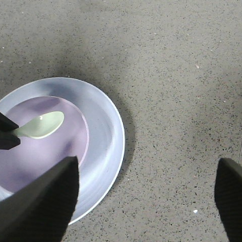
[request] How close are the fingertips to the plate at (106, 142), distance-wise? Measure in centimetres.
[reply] approximately 26.3 cm
